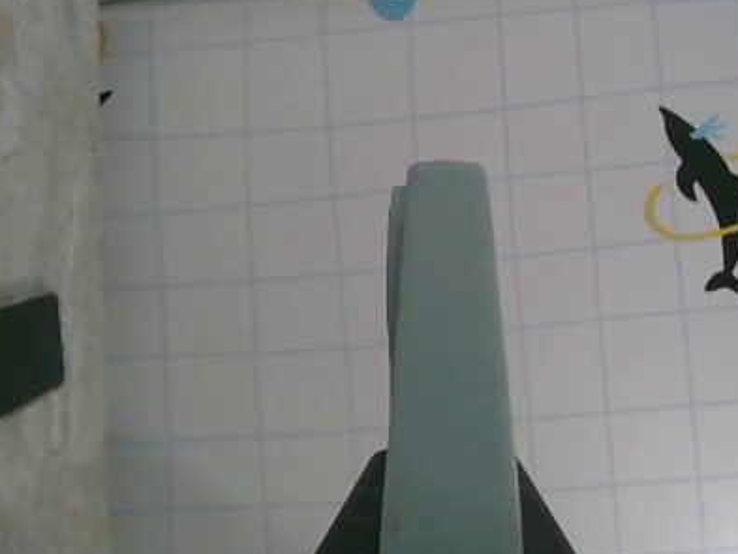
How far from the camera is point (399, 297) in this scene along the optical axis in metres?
0.087

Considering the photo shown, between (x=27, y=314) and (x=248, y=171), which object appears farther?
(x=248, y=171)

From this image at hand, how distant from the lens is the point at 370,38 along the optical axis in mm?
710

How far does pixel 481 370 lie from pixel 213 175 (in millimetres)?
675

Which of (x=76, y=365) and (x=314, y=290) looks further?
(x=314, y=290)

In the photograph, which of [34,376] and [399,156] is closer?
[34,376]

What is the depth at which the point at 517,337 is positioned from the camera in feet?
2.248

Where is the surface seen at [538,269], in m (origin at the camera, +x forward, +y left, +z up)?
(0.684, -0.160, 0.007)

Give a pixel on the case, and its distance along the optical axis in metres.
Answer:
[444,400], 0.079 metres

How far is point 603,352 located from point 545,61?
282mm

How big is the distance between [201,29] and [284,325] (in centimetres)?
30.5

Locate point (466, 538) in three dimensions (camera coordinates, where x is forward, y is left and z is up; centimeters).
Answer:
(7.0, -0.9, -2.4)

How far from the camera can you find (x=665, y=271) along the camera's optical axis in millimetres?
669

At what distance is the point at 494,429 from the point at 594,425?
2.102ft

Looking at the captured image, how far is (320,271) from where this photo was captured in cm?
71.1

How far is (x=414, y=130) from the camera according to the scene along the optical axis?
2.306ft

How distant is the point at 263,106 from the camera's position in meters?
0.722

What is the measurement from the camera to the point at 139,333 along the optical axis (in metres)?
0.731
